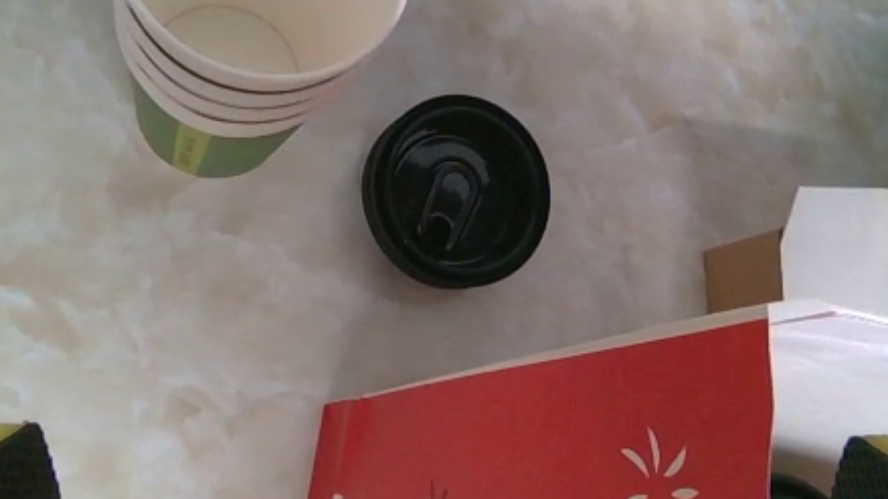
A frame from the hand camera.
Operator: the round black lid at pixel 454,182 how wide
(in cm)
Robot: Roughly 8.9 centimetres.
